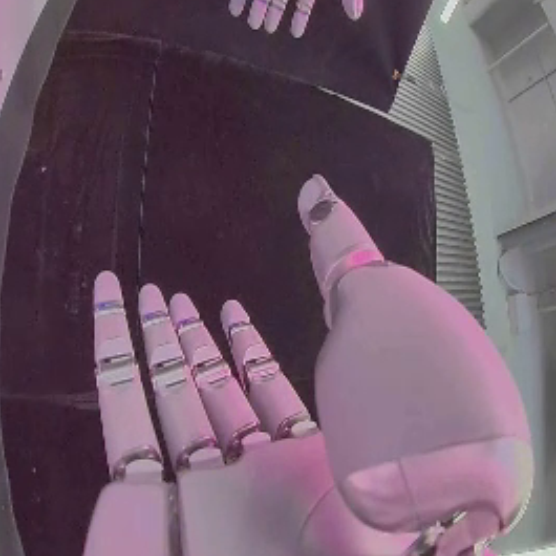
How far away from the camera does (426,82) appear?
1.370 meters

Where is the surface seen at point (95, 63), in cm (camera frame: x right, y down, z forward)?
(-57.0, -49.9, 67.3)

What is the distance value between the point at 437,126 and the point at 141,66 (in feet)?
4.799

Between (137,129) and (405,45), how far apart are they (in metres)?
1.120

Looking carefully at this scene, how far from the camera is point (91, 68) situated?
0.672m

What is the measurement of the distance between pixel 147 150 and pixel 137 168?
5.1cm

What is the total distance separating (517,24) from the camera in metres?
1.618

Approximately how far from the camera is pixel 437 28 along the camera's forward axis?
157.3 centimetres

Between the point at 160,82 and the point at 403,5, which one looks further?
the point at 403,5

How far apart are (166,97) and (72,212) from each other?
0.358 m

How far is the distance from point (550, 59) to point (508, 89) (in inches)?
20.20

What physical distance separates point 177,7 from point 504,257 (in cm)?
199.5

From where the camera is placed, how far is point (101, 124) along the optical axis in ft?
2.259

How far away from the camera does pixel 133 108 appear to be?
0.727m

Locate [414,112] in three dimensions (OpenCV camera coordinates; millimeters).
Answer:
(695, -702, 1263)

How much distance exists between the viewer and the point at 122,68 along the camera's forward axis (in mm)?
715

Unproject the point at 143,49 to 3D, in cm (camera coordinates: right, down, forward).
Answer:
(-44.3, -56.2, 73.6)

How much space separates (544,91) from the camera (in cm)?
165.1

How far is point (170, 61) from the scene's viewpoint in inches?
28.86
